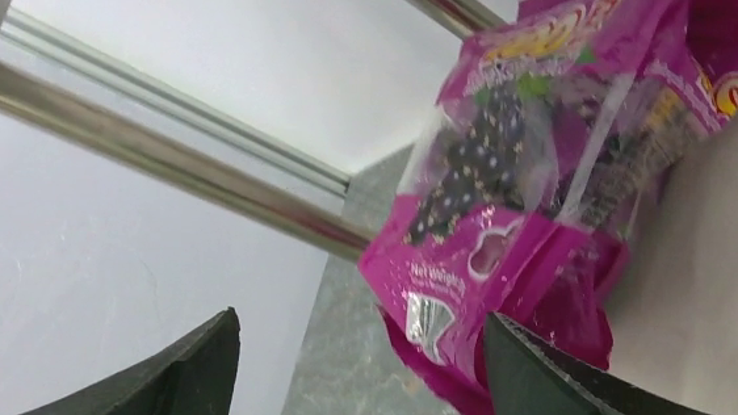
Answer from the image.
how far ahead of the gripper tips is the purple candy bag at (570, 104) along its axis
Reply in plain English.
The fingertips would come level with the purple candy bag at (570, 104) after a forward move of 7.1 cm.
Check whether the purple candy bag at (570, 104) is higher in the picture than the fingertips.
Yes.
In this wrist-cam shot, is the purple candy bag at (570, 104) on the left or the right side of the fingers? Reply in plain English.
In this image, the purple candy bag at (570, 104) sits on the gripper's right.
